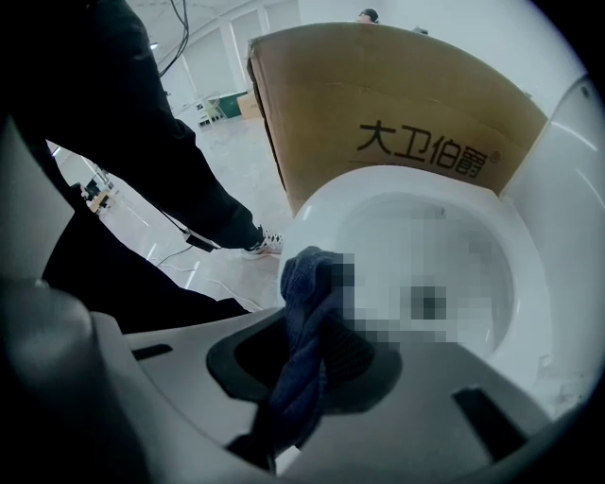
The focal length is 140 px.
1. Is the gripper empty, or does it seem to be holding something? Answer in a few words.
Holding something
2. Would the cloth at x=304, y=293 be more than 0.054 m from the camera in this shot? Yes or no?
yes
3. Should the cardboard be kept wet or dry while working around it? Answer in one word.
Dry
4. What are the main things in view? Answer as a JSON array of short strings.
["toilet bowl", "dark blue cloth", "cardboard box", "person's legs in black trousers", "shoe", "gripper", "floor"]
